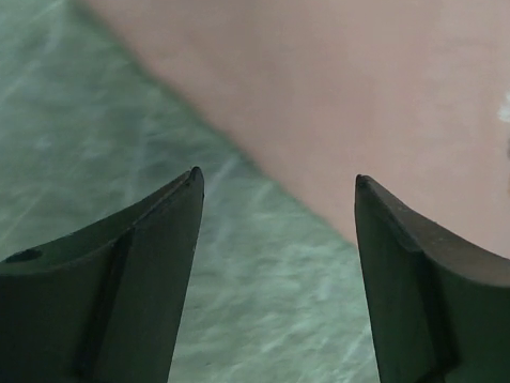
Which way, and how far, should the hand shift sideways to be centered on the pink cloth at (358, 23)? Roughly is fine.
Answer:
43 millimeters right.
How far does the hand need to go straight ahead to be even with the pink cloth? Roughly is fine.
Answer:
Approx. 131 millimeters.
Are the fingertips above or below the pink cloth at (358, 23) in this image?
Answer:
Below.
